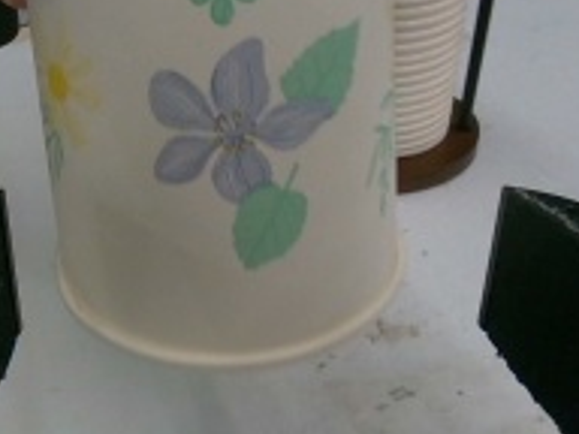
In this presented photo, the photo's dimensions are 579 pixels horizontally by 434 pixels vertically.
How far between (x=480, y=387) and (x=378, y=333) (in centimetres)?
4.3

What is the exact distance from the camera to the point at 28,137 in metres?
0.391

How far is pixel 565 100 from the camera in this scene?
0.416 meters

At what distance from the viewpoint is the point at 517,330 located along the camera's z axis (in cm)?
10.7

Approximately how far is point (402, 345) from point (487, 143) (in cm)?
16.0

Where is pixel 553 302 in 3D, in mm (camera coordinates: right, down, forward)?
(37, 12, 98)

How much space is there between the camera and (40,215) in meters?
0.329

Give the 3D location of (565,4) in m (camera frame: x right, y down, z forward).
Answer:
(0.203, -0.157, 0.534)

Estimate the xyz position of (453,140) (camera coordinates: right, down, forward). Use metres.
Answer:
(0.084, -0.039, 0.363)

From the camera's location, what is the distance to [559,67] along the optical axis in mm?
451

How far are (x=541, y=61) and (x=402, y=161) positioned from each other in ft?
0.548

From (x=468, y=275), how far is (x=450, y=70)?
107mm

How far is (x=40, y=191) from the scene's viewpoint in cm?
34.5

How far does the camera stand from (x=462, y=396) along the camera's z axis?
9.56 inches

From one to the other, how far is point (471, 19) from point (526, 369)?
0.454 m

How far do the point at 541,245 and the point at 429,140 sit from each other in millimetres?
256

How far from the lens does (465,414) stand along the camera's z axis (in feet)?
0.776

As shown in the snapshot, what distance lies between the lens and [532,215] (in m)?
0.104
